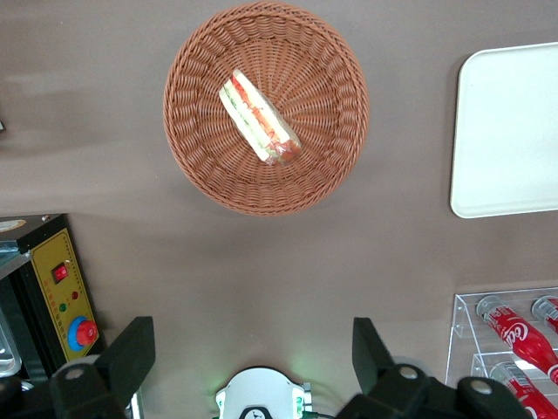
[request] What's the approach-axis offset to the sandwich from the fingertips?
[reply] 29.8 centimetres
[request] What's the approach-axis offset to the round reddish-brown basket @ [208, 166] from the fingertips?
[reply] 39.0 centimetres
[request] Sideways, where's the round reddish-brown basket compared to the fingertips?
[reply] left: 10.1 centimetres
